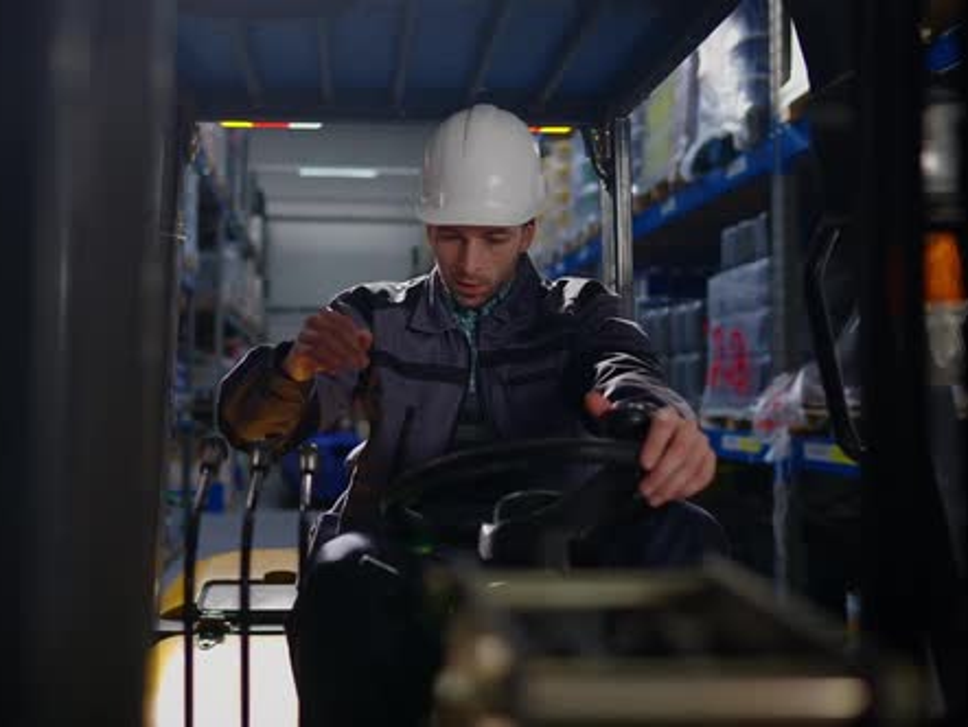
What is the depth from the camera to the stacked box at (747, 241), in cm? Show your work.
Edges: (766, 213), (720, 268)
Real size across the view ~ 26.4 cm
Size in the image = sqrt((766 - 720)**2 + (268 - 213)**2) = 72 px
Focal length ~ 920 px
Distance = focal length * real size / size in the image = 920 * 26.4 / 72 = 337.3 cm
